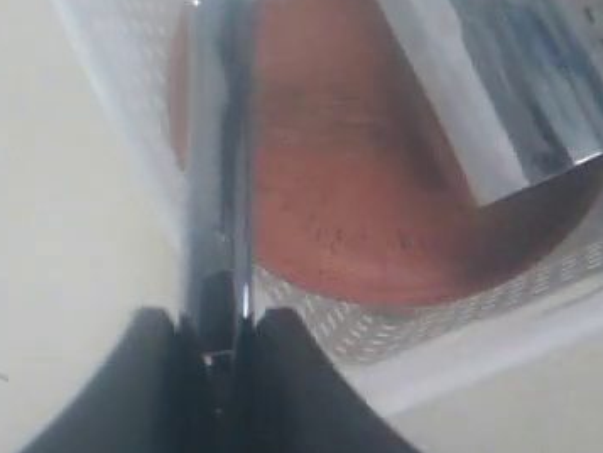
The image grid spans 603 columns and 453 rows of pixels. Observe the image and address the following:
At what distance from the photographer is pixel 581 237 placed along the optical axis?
0.981ft

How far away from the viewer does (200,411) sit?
4.34 inches

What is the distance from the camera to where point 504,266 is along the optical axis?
0.865 feet

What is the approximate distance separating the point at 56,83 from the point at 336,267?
18.4cm

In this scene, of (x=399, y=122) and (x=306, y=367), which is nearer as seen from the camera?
(x=306, y=367)

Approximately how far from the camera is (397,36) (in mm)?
254

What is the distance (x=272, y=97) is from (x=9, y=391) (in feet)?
0.78

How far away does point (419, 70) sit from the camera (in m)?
0.25

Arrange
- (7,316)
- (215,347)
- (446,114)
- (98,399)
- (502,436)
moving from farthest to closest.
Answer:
(7,316) → (502,436) → (446,114) → (215,347) → (98,399)

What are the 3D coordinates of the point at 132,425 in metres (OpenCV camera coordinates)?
(-0.017, 0.020, 0.083)

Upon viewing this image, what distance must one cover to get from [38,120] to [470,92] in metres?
0.23

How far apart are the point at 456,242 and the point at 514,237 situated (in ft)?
0.06

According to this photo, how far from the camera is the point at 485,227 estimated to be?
0.870 feet

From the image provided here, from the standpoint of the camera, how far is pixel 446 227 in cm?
26.8

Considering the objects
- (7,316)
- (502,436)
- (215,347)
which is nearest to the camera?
(215,347)

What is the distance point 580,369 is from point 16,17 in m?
0.28

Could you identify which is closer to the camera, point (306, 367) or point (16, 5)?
point (306, 367)

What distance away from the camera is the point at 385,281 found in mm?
272

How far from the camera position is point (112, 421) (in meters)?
0.08

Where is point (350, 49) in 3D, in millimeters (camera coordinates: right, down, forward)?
(16, -57, 267)

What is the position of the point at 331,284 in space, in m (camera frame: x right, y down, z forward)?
(0.010, 0.019, 0.273)

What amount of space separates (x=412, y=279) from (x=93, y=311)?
0.596 ft

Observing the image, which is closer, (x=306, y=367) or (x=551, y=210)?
(x=306, y=367)
